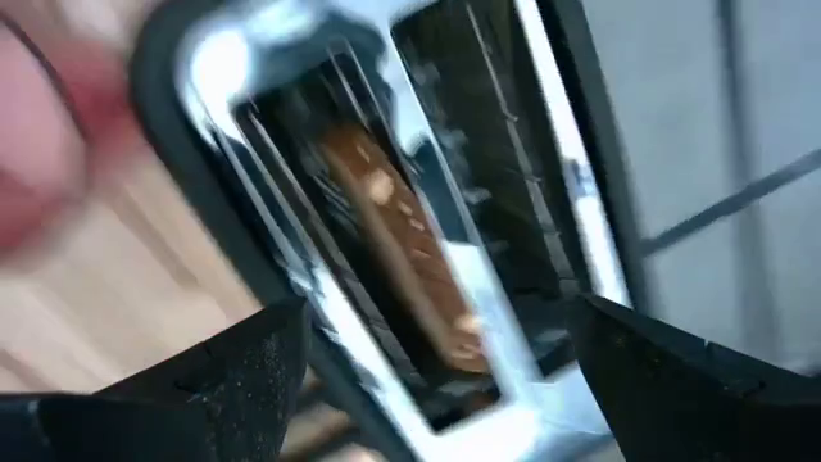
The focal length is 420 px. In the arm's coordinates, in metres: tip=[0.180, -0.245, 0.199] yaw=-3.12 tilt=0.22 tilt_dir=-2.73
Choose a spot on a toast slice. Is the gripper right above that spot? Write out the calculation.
Toast slice: pixel (399, 250)
Going straight down, the gripper lands at: (419, 262)
Offset right in the picture ≈ -0.007 m
Offset up in the picture ≈ 0.004 m
Picture right, in the arm's axes = (cos(yaw), sin(yaw)) = (cos(-3.12), sin(-3.12)) = (-1.000, -0.022)
Picture up, in the arm's axes = (-sin(yaw), cos(yaw)) = (0.022, -1.000)
Move = offset right × picture right + offset up × picture up = -0.007 × (-1.000, -0.022) + 0.004 × (0.022, -1.000) = (0.007, -0.004) m
Target = tip + move = (0.180, -0.245) + (0.007, -0.004) = (0.187, -0.249) m
Distance to move = √(0.007² + (-0.004)²) = 0.008 m
Lined up (within 0.02 m)? 0.008 < 0.02, so yes
